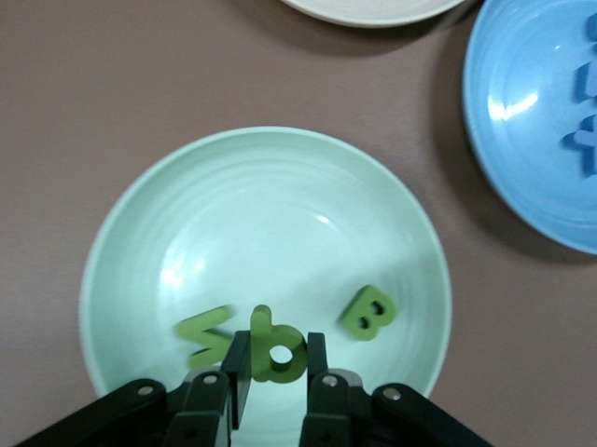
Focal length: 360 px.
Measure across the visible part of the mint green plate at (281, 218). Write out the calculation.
True size ~ 19.0 cm
Opposite edges: (88, 261), (444, 261)
Size in the image = 444 - 88 = 356 px
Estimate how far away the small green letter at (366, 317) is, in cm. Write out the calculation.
True size ~ 3.0 cm
Opposite edges: (354, 335), (384, 293)
Size in the image = sqrt((384 - 354)**2 + (335 - 293)**2) = 52 px
Distance = focal length * true size / size in the image = 360 * 3.0 / 52 = 20.8 cm
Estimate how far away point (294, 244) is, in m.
0.219
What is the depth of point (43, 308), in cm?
21.1
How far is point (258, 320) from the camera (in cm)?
15.3
